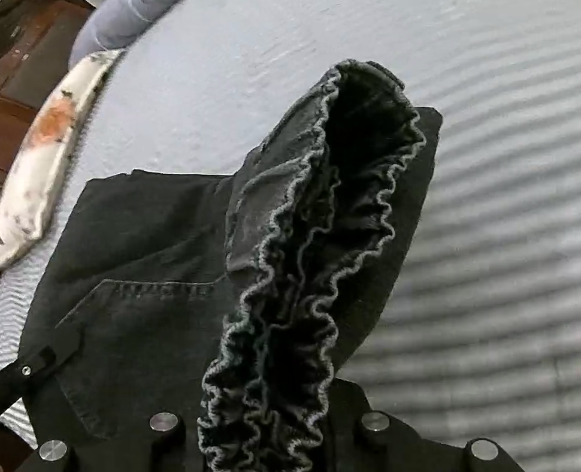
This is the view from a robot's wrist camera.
need distance point 45,244 to the gathered waistband at 297,305
Report lengths in m. -> 0.751 m.
the depth at the gathered waistband at 297,305 in m? -> 0.075 m.
How far does the camera sit from point 541,436 in m? -> 0.136 m.
